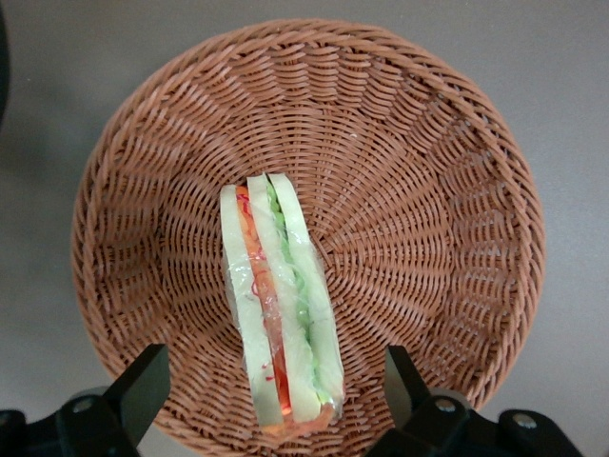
**hey which is further back, the surface at <283, 86> or the sandwich located at <276, 286>
Tell me briefly.**
That's the surface at <283, 86>.

**hey which is further back, the surface at <19, 419> or the surface at <300, 194>
Tell me briefly.**
That's the surface at <300, 194>.

**hey which is further back, the surface at <372, 45> or the surface at <182, 32>
Tell me briefly.**
That's the surface at <182, 32>.

**What's the depth to the round brown wicker basket located at <409, 190>? A rough figure will do. Tell me briefly.**
26 centimeters or so.

**What's the distance to the surface at <198, 392> from the camera position? A rough figure will do. Tell me briefly.**
Depth: 27 centimeters.

**I'd like the distance from the camera to the surface at <80, 94>. A rough figure will do. Tell me briefly.**
Maybe 27 centimeters.

